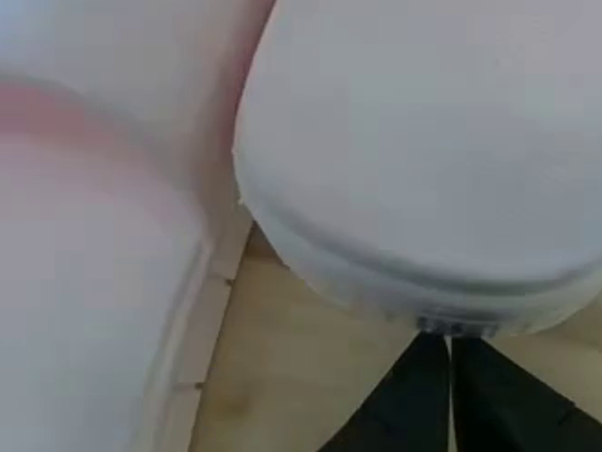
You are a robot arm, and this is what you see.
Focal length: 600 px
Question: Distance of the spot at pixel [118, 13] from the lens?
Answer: 14.5 centimeters

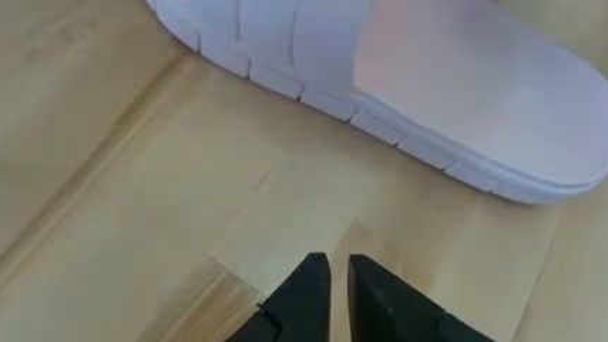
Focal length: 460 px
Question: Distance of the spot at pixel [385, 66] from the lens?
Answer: 20.0 centimeters

